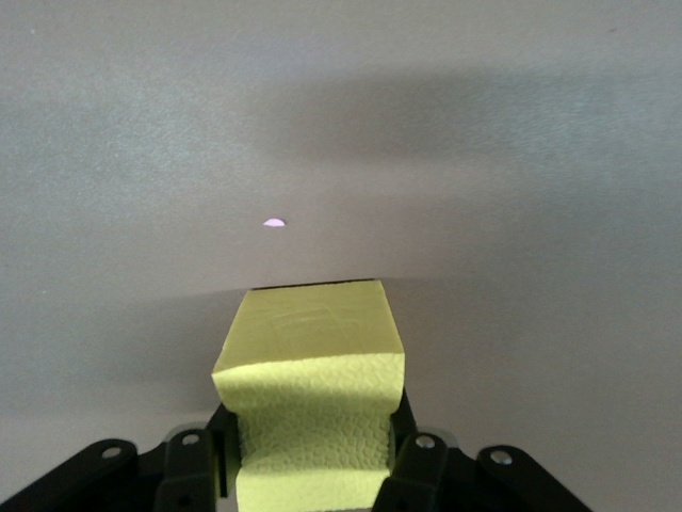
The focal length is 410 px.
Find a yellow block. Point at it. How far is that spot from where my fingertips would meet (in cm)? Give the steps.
Where the fingertips would meet: pixel (318, 416), depth ≈ 16.4 cm
Yellow block: pixel (309, 370), depth ≈ 12.7 cm
Forward = object depth − fingertip depth = 12.7 − 16.4 = -3.7 cm
Right of the fingertips ≈ 0.0 cm
Down from the fingertips ≈ -2.9 cm
Distance = √(forward² + right² + down²) = √((-3.7)² + 0.0² + (-2.9)²) = 4.7 cm
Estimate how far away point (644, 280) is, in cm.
19.6
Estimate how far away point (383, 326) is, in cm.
14.4
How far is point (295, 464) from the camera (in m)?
0.135
